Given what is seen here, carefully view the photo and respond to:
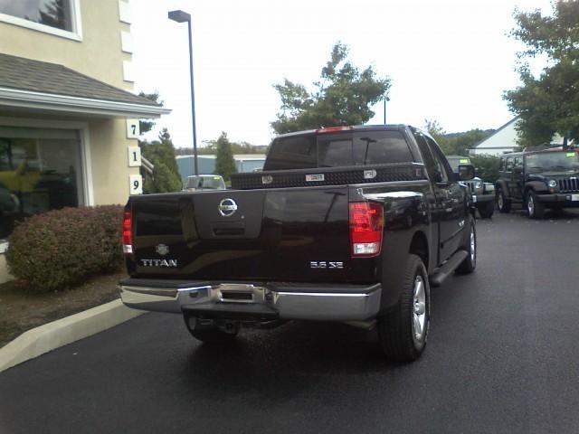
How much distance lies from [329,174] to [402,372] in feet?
5.69

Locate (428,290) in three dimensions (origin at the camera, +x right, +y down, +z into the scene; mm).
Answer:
(1181, 627, 4559)

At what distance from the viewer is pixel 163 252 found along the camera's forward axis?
402 cm

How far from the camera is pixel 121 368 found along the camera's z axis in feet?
14.6

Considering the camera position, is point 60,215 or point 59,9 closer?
point 60,215

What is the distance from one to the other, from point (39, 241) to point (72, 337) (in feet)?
4.84

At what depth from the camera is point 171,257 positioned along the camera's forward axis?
13.1ft

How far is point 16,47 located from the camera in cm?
793

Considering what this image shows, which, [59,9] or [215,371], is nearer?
[215,371]

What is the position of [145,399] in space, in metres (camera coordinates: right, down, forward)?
(-1.03, 1.30, 3.82)

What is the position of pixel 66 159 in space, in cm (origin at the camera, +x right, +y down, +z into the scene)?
(-362, -93, 870)

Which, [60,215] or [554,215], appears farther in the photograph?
[554,215]

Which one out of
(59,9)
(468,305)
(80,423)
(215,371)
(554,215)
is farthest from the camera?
(554,215)

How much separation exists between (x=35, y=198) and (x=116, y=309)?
3385 millimetres

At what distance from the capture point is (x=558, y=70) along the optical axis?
17.3m

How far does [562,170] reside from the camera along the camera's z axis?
14.4m

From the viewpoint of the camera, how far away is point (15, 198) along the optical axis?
25.8 ft

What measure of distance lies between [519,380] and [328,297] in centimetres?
157

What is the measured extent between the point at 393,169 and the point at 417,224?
2.27ft

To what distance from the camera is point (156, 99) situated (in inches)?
1184

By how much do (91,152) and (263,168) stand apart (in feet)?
13.3

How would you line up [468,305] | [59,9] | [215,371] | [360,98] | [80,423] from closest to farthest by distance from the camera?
[80,423], [215,371], [468,305], [59,9], [360,98]

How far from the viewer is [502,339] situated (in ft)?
15.4
